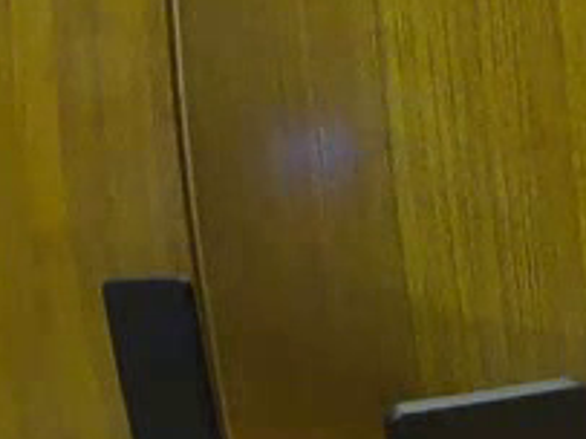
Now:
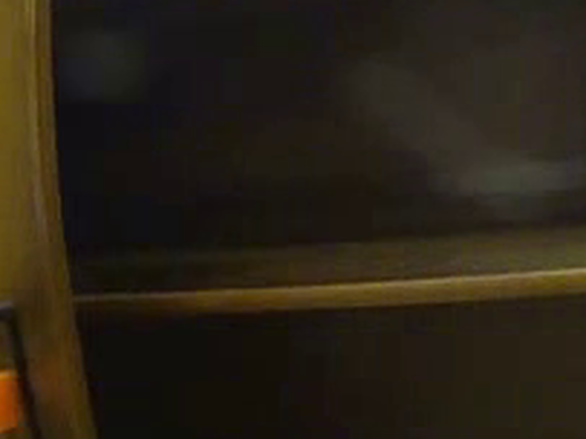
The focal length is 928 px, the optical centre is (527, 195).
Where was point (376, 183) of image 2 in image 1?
hidden
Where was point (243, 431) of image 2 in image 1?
out of view
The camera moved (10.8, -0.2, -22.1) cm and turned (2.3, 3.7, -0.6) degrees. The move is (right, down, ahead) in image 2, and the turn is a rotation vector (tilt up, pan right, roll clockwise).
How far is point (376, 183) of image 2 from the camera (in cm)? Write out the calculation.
Match in image 1: hidden, so can't triangulate
Depth by eye ~ 84.2 cm
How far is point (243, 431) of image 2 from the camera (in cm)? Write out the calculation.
Match in image 1: out of view, so can't triangulate
Depth by eye ~ 88.2 cm
